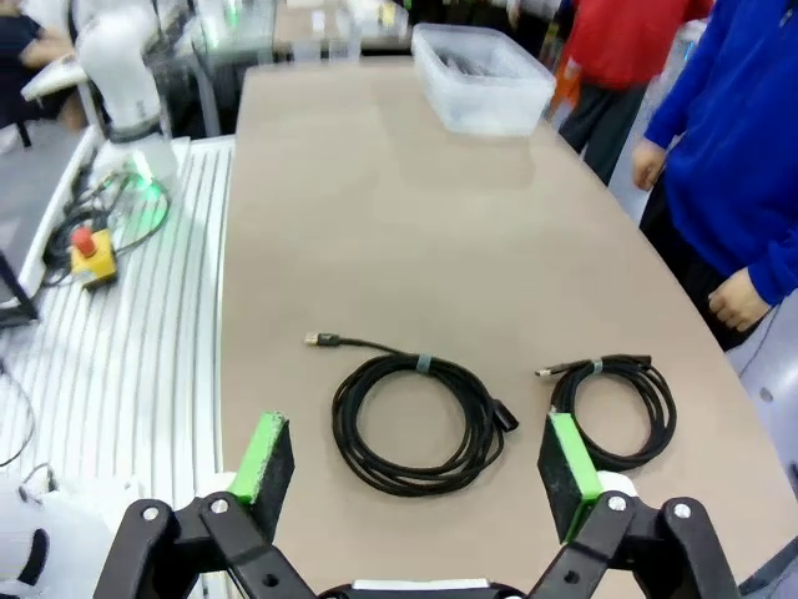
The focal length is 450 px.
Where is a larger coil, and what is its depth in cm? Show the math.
Pixel: (417, 422)
Edges: (332, 407), (502, 445)
Apparent size = √((502 - 332)² + (445 - 407)²) = 174 px
Physical size ≈ 16.1 cm
Distance from the camera = focal length · physical size / apparent size = 450 · 16.1 / 174 = 41.6 cm
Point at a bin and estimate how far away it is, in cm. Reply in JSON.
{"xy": [480, 87], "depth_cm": 66.8}
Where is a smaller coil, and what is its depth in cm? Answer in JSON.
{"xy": [619, 396], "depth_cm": 43.9}
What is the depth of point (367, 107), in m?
0.814
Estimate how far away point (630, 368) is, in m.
0.440
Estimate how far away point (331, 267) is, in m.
0.528
